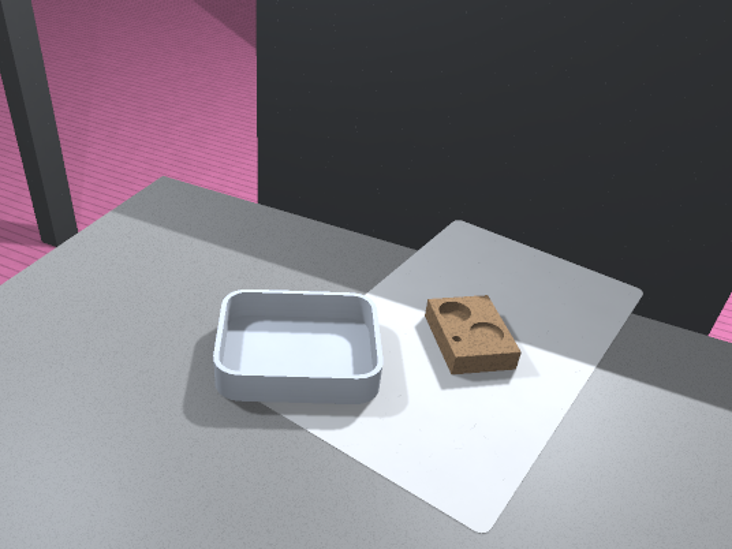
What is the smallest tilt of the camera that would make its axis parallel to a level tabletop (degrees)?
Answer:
35 deg.
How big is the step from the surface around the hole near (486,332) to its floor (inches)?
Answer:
0.2 in.
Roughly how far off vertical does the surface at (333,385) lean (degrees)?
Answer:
1 deg.
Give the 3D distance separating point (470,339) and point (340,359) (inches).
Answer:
6.2 in.
